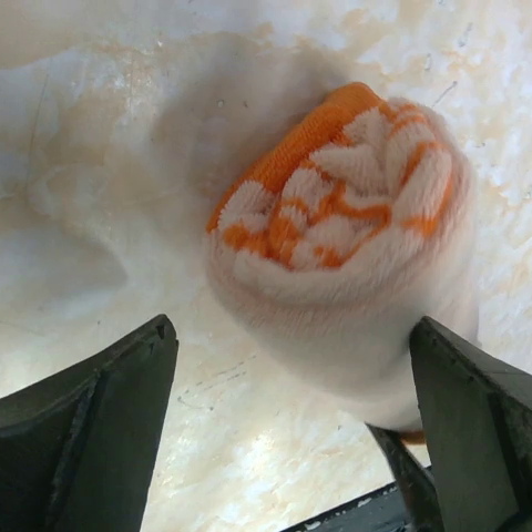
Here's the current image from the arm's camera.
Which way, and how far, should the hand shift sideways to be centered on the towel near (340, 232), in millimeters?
It's 14 millimeters to the right.
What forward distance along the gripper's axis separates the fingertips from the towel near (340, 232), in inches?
0.5 inches ahead.
